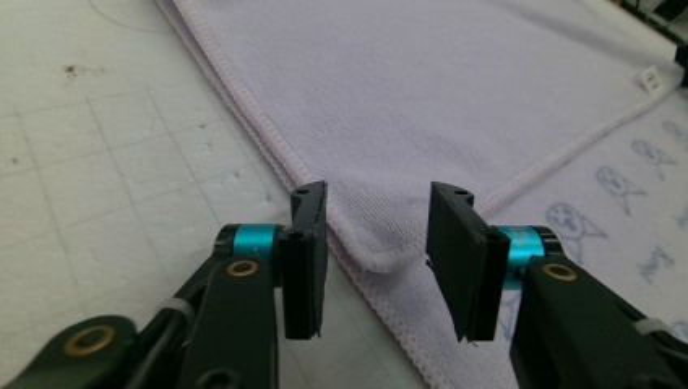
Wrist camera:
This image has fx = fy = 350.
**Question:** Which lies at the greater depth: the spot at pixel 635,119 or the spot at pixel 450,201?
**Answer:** The spot at pixel 635,119 is the more distant one.

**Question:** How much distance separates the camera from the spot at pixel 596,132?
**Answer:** Somewhere near 21.2 centimetres.

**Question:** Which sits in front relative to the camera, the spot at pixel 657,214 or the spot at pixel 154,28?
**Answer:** The spot at pixel 154,28 is closest.

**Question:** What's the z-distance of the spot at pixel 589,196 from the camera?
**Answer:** It's about 17.5 centimetres away.

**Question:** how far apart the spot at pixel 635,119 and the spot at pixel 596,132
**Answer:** Estimated: 5.7 centimetres.

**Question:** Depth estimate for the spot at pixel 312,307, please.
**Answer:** 7.6 centimetres from the camera.

